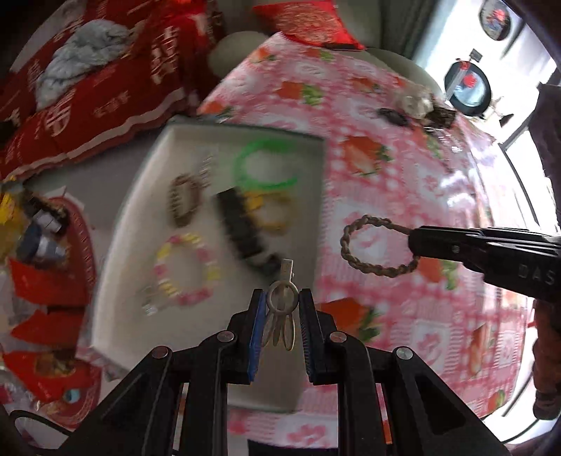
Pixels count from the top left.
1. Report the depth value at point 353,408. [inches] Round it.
2in
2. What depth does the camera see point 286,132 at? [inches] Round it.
9in
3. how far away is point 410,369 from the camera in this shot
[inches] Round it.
2in
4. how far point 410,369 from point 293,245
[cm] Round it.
17cm
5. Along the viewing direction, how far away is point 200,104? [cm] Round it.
78cm
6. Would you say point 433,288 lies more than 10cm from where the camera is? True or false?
true
